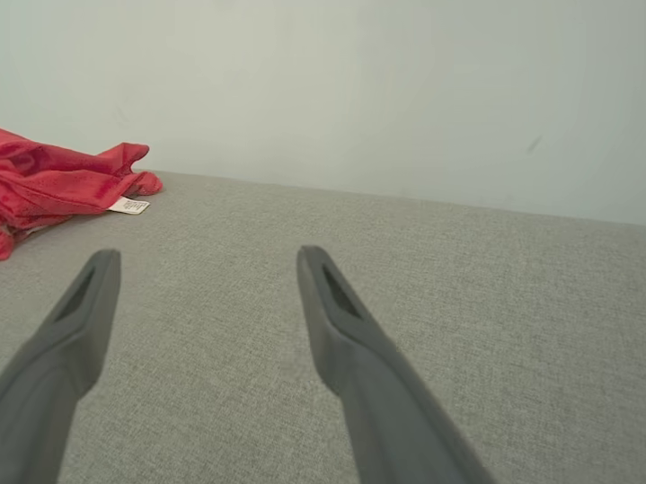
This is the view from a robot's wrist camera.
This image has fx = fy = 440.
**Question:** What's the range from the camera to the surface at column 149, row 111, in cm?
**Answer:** 65.1 cm

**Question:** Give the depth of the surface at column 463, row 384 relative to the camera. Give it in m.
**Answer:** 0.209 m

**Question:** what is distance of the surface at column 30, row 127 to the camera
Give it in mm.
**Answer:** 776 mm

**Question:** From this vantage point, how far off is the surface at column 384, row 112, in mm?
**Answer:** 528 mm

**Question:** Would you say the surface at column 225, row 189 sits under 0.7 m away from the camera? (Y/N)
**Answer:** Y

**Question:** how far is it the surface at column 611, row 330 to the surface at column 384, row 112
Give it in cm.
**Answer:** 35.3 cm

